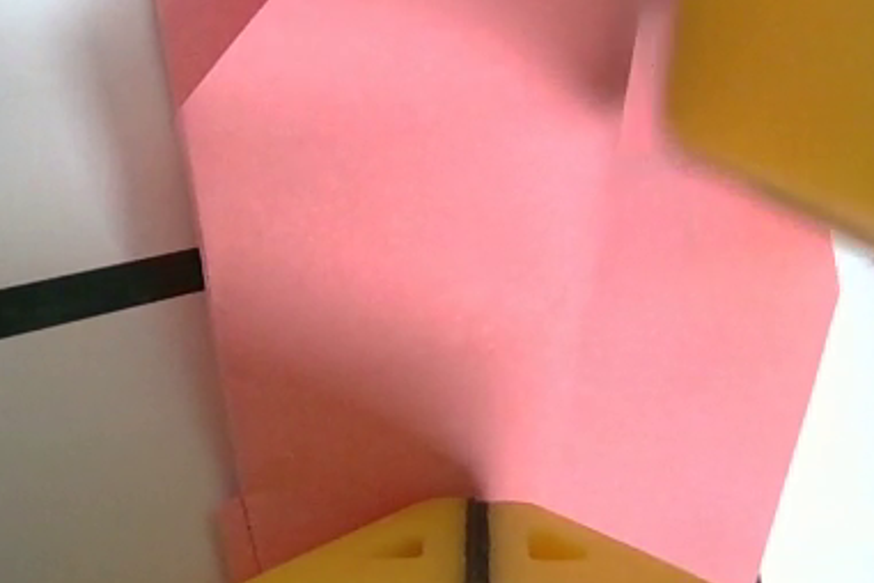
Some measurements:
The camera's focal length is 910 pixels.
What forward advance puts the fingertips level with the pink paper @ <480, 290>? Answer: About 0.5 in.
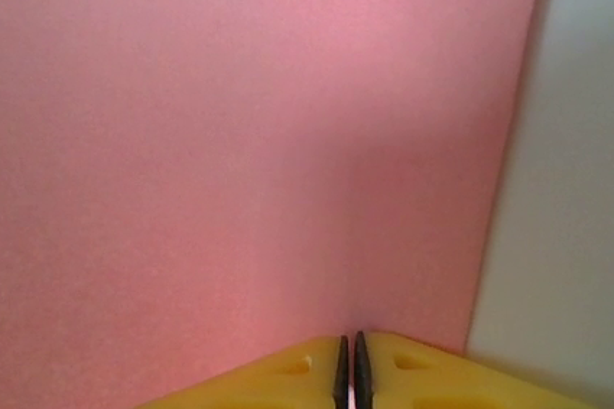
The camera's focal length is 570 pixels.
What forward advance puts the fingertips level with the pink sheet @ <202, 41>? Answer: About 0.9 in.
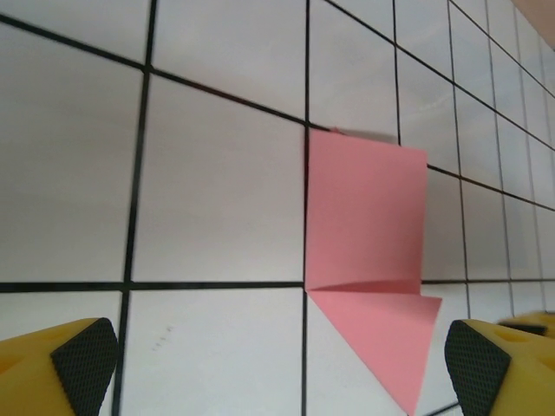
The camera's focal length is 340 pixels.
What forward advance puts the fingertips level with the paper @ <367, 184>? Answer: About 6.3 in.
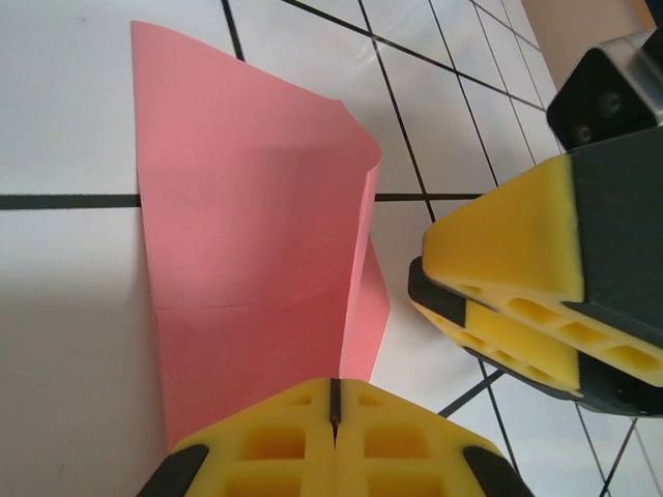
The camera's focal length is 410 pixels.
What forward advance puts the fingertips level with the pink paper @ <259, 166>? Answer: About 3.0 in.
